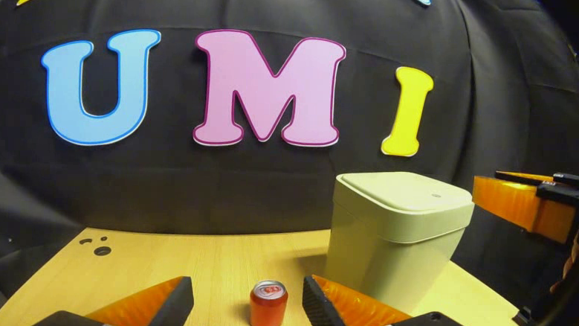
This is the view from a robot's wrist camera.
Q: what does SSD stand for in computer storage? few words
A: Solid-state drive
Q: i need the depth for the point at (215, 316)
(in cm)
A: 34.9 centimetres
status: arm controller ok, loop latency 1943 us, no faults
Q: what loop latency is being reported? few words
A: 1943 us
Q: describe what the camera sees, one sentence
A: Orange and black gripper fingers are on either side of a small red can on a light wooden table, with a pale lidded bin to the right and big colourful letters on a black backdrop behind.
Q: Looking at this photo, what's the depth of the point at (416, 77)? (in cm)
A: 63.3 centimetres
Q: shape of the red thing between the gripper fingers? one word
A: Cylindrical
